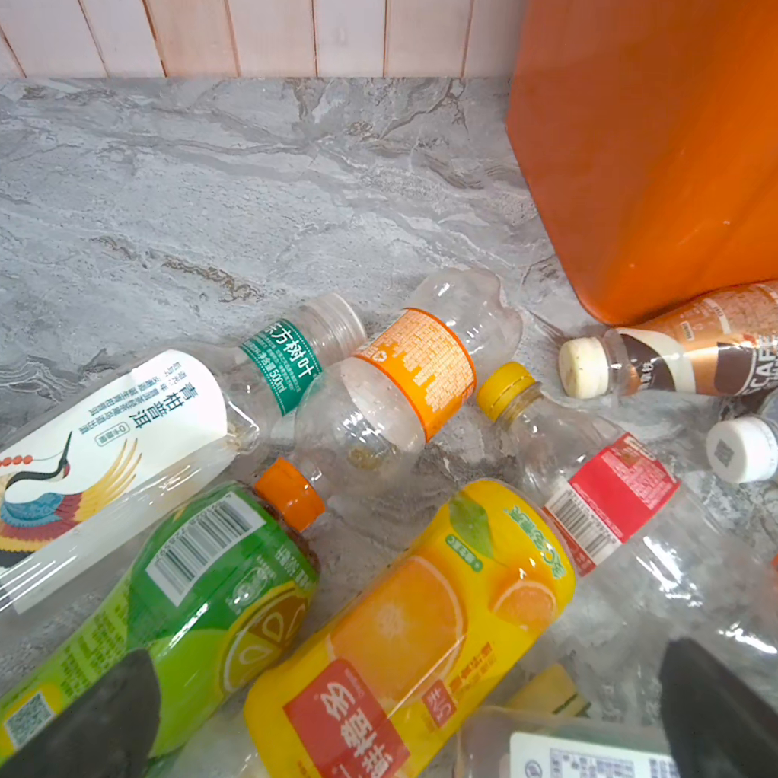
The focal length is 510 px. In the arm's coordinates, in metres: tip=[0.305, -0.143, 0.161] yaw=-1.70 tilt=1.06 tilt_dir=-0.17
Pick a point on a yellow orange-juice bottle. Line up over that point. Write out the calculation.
Yellow orange-juice bottle: at (350, 717)
Spot straight below the gripper: (386, 710)
Gap right in the picture ~ -0.011 m
Gap up in the picture ~ -0.002 m
Picture right, in the arm's axes = (cos(yaw), sin(yaw)) = (cos(-1.70), sin(-1.70)) = (-0.129, -0.992)
Picture up, in the arm's axes = (-sin(yaw), cos(yaw)) = (0.992, -0.129)
Move = gap right * picture right + gap up * picture up = -0.011 * (-0.129, -0.992) + (-0.002) * (0.992, -0.129) = (-0.001, 0.011) m
Target = tip + move = (0.305, -0.143) + (-0.001, 0.011) = (0.304, -0.132) m
Length of the move = sqrt((-0.001)**2 + 0.011**2) = 0.011 m
Already lined up (within 0.02 m)? 0.011 < 0.02, so yes
